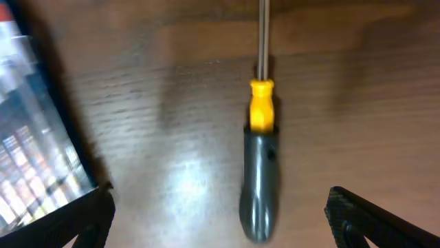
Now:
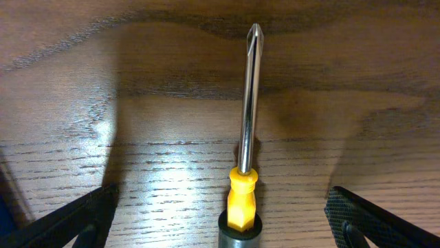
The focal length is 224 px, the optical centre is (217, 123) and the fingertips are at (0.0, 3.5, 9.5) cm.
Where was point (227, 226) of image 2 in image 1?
[250, 130]
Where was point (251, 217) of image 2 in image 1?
[270, 119]
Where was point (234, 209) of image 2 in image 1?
[255, 112]
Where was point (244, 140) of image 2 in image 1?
[260, 51]
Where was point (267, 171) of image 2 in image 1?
[282, 86]
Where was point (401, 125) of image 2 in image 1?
[396, 33]
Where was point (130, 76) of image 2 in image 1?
[167, 7]
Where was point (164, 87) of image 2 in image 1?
[194, 14]
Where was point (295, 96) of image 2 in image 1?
[301, 14]
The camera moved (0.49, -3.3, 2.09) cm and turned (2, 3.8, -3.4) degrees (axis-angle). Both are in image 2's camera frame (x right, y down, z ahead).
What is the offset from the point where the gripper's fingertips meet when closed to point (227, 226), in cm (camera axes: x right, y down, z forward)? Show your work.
Match in image 1: (250, 130)
Lens distortion: small
Without the rotation = (250, 130) rotated by (-2, -3.8, 3.4) degrees = (234, 139)
Shift in y = 139 − 226 = -87 px
Pixels from centre = 139 − 123 = 16 px
Depth = (focal length × move down − pixels from centre × move ahead) / shift = (224 × (-3.3) − 16 × 2.09) / (-87) = (-739.2 − 33.44) / (-87) = -772.64 / (-87) = 8.9 cm
Right of the camera = (x − centre x) × depth / focal length = (227 − 217) × 8.9 / 224 = 0.4 cm
Down from the camera = (y − centre y) × depth / focal length = (226 − 123) × 8.9 / 224 = 4.1 cm
From the fingertips = (right, down, depth) − fingertips = (0.4, 4.1, 8.9) − (0.0, 3.5, 9.5) = (0.4, 0.6, -0.6) cm
Would the fingertips close on that exact spot? yes
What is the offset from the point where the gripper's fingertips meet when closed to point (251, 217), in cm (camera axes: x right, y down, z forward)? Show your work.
Match in image 1: (270, 119)
Lens distortion: small
Without the rotation = (270, 119) rotated by (-2, -3.8, 3.4) degrees = (254, 129)
Shift in y = 129 − 217 = -88 px
Pixels from centre = 129 − 123 = 6 px
Depth = (focal length × move down − pixels from centre × move ahead) / shift = (224 × (-3.3) − 6 × 2.09) / (-88) = (-739.2 − 12.54) / (-88) = -751.74 / (-88) = 8.5 cm
Right of the camera = (x − centre x) × depth / focal length = (251 − 217) × 8.5 / 224 = 1.3 cm
Down from the camera = (y − centre y) × depth / focal length = (217 − 123) × 8.5 / 224 = 3.6 cm
From the fingertips = (right, down, depth) − fingertips = (1.3, 3.6, 8.5) − (0.0, 3.5, 9.5) = (1.3, 0.1, -1.0) cm
Would the fingertips close on that exact spot? yes
